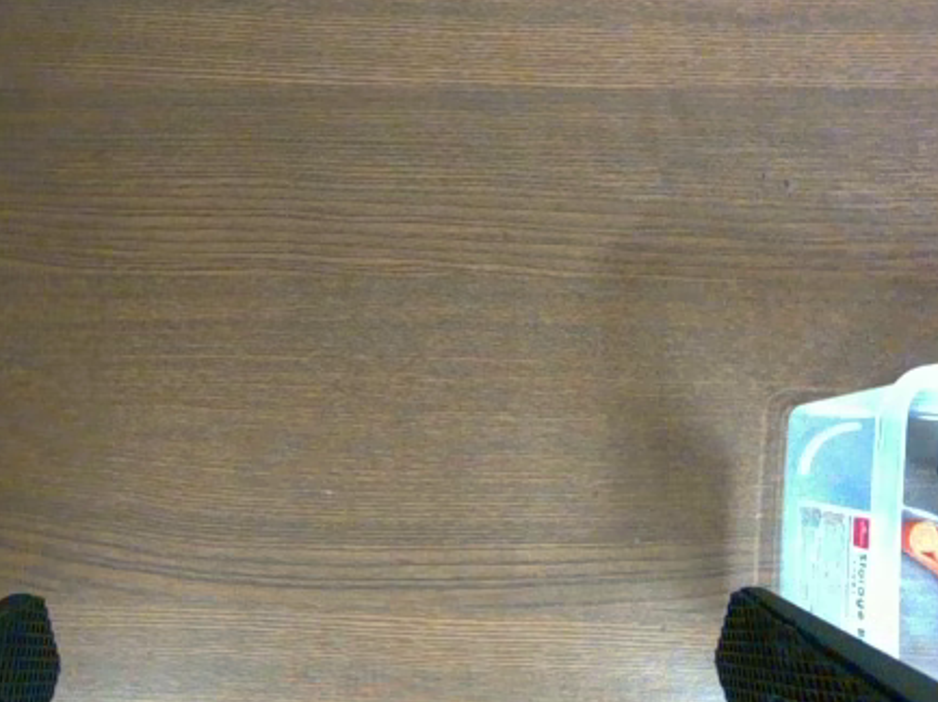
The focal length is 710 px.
**How far is the orange socket rail at (932, 544) laterally from where the fingertips are (cm)? Format: JSON Use signs: + is right.**
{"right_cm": 25.6}

**Guess how far the orange socket rail at (932, 544) is from the lens. (in cm) Format: JSON**
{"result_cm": 33.1}

